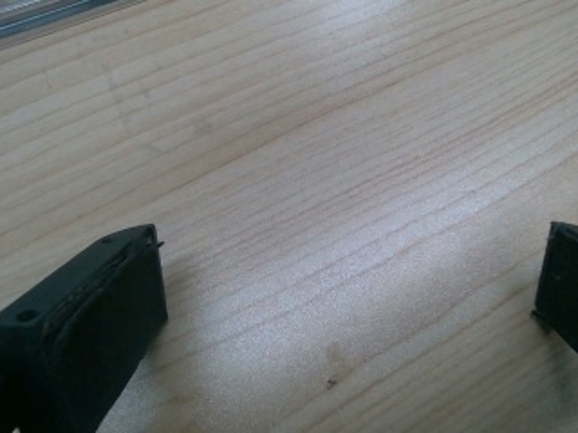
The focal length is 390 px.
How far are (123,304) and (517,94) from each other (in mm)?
126

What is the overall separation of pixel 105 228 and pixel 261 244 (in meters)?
0.043

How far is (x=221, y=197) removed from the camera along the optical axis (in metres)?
0.112

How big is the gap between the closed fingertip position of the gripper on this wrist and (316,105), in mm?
44

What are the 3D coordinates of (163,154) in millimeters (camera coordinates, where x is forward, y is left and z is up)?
(119, 37, 19)

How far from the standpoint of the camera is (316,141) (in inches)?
4.64

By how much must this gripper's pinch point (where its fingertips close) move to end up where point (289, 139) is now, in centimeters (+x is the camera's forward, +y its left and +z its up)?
(0.6, 1.5, 3.1)

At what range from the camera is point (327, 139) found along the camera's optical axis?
11.8cm

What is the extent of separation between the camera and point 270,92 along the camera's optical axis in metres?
0.127

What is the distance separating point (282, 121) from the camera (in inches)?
4.79

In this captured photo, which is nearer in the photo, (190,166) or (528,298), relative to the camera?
(528,298)

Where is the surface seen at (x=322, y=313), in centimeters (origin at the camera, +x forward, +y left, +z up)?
(9.6, -0.8, -2.4)

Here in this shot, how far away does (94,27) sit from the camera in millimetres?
143

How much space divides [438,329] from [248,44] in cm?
10.9

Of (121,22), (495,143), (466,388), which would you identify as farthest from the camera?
(121,22)

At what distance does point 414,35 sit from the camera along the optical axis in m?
0.134

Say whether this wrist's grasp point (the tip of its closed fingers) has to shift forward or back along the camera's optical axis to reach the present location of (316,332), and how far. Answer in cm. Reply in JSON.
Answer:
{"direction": "back", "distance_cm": 1.8}

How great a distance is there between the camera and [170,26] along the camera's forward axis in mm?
141

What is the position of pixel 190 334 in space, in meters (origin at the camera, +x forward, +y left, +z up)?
(0.096, 0.024, -0.029)

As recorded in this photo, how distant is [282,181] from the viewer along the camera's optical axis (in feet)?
0.370

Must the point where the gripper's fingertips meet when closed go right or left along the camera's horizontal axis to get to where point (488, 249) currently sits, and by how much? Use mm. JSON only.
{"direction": "right", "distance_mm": 37}

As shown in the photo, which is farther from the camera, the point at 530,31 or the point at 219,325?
the point at 530,31

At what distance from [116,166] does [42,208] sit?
0.075ft

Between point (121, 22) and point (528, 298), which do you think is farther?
point (121, 22)

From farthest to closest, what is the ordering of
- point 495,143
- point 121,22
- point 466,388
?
point 121,22 > point 495,143 > point 466,388

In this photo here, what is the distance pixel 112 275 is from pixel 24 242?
0.056 meters
